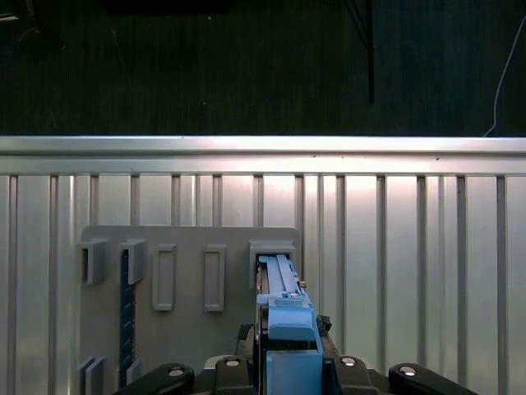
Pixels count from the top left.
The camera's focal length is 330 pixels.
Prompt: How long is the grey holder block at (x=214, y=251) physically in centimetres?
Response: Around 6.0 centimeters.

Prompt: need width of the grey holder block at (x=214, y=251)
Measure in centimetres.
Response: Around 1.8 centimeters.

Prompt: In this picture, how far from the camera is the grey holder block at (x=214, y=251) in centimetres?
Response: Around 29.4 centimeters.

